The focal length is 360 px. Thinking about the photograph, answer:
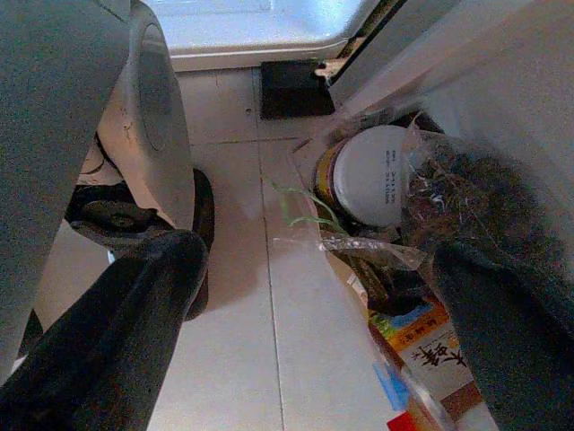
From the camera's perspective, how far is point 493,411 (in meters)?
0.08

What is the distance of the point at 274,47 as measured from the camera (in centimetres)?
41.4

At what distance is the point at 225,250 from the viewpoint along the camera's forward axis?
53.0 cm

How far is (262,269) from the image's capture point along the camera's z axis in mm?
532

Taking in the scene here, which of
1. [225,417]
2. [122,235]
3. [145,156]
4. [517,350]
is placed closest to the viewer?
[517,350]

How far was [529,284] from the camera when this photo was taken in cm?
7.1

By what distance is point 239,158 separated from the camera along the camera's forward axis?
53.8 centimetres

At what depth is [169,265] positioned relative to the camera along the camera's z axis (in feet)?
0.26

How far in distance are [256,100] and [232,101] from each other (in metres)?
0.04

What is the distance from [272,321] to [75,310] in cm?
48.8

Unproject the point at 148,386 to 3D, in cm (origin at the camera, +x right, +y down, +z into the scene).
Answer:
(-2.8, 3.4, 7.2)

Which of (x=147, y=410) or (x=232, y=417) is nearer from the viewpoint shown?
(x=147, y=410)

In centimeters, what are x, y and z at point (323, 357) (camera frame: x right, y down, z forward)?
(5.2, 21.3, 53.3)

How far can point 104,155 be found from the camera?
16.2 cm

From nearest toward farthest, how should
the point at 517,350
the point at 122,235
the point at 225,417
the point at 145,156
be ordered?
the point at 517,350 < the point at 145,156 < the point at 122,235 < the point at 225,417

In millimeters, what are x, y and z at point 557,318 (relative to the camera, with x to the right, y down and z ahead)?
(47, 18, 63)

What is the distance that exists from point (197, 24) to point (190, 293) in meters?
0.38

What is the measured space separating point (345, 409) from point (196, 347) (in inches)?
9.34

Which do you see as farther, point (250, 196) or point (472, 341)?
point (250, 196)

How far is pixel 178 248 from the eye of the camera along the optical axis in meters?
0.09

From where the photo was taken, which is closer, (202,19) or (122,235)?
(122,235)

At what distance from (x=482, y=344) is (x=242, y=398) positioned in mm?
517

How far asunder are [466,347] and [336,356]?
1.570ft
